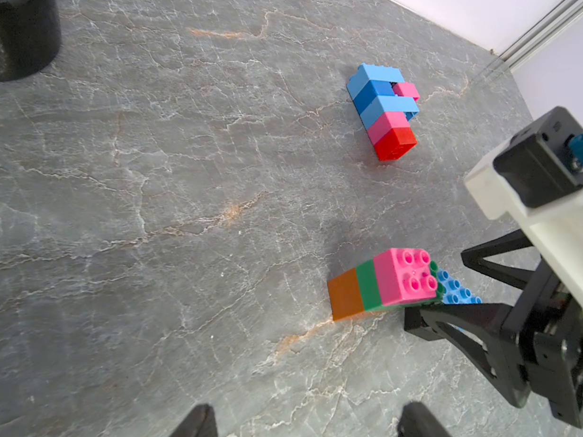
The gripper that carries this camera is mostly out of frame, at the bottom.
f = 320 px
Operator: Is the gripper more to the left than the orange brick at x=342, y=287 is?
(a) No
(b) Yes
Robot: b
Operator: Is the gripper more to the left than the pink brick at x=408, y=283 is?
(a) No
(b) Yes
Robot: b
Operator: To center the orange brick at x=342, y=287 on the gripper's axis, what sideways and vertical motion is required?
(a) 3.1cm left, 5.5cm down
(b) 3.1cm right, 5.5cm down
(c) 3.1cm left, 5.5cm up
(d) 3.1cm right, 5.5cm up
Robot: b
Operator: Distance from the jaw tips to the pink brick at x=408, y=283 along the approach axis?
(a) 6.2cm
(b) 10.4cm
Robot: b
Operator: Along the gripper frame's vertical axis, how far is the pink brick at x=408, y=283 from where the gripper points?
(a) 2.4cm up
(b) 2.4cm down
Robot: b
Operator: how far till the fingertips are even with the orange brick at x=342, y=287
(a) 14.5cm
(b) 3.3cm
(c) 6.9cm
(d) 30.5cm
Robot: a
